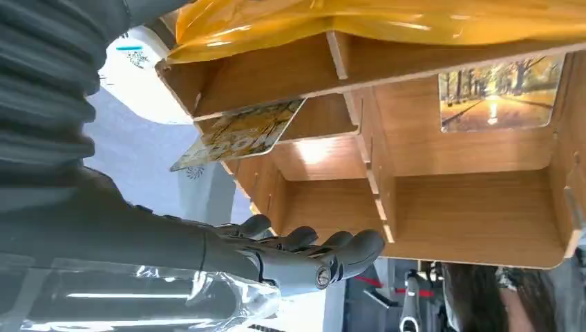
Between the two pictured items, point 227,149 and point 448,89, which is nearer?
point 227,149

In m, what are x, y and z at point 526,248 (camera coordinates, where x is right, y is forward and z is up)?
(0.144, 0.184, -0.050)

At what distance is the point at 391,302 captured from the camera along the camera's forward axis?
321.1 cm

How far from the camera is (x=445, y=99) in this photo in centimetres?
17.6

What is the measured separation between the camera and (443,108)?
0.180 m

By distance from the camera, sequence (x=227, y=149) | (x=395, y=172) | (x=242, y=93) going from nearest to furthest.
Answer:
(x=227, y=149) → (x=242, y=93) → (x=395, y=172)

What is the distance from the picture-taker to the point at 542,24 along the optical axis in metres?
0.100

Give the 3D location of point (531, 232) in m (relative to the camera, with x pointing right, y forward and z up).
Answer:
(0.149, 0.186, -0.041)

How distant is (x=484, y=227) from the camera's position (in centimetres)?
19.8

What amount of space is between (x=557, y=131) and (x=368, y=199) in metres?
0.125

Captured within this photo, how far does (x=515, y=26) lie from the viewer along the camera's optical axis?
0.338 feet

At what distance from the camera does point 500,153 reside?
19.6 cm

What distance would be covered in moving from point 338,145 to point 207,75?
107 mm

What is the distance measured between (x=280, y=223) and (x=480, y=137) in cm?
16.8

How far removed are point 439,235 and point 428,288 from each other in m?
1.977

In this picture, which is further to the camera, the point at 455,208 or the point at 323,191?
the point at 323,191

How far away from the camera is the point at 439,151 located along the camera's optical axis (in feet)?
0.681

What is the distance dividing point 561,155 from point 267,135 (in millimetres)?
171

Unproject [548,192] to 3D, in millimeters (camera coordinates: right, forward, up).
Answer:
(164, 190, -16)

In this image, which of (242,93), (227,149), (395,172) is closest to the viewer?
(227,149)

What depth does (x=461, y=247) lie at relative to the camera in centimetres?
19.9

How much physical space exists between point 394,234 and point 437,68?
0.136m

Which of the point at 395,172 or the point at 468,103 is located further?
the point at 395,172
